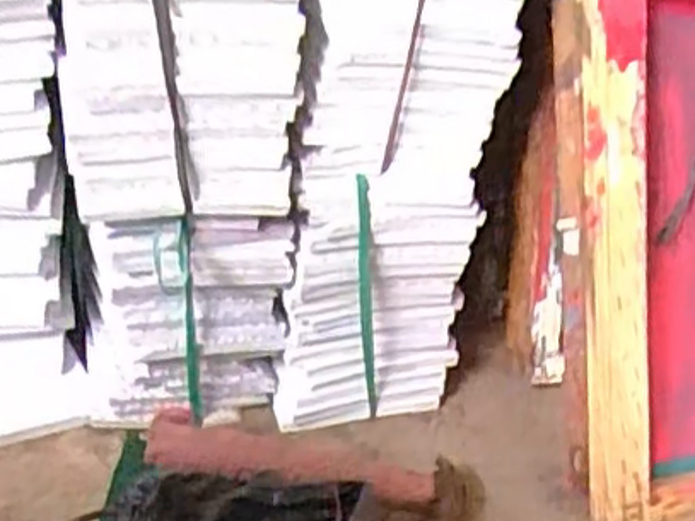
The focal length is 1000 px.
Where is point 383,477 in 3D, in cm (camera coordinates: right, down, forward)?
(2.9, 17.9, 81.4)

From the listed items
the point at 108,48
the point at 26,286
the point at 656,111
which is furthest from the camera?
the point at 26,286

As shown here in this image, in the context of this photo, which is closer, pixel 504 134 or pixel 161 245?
pixel 161 245

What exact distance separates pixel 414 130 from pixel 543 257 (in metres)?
0.210

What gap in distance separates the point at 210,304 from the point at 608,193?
0.333m

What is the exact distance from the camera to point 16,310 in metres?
0.866

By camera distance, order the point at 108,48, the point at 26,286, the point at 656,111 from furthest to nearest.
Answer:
the point at 26,286, the point at 656,111, the point at 108,48

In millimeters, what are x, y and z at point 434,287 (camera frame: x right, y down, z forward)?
(78, 24, 889)

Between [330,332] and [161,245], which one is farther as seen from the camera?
[330,332]

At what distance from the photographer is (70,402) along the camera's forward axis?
915 millimetres

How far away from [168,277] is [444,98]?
0.849ft

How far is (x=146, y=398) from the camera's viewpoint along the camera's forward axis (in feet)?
2.816

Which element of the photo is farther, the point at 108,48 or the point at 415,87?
the point at 415,87

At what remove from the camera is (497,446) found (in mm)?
880

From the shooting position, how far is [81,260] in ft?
2.834

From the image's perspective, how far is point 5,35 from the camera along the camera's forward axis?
0.742 meters

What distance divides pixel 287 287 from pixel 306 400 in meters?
0.109

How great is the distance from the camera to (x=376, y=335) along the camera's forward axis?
898 mm

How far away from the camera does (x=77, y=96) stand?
0.716 m

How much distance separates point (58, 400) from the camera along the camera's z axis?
2.991 ft

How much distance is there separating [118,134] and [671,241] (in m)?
0.439

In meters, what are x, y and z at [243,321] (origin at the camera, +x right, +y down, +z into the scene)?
(-0.087, 0.053, 0.853)

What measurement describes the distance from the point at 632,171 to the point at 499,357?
0.941 feet
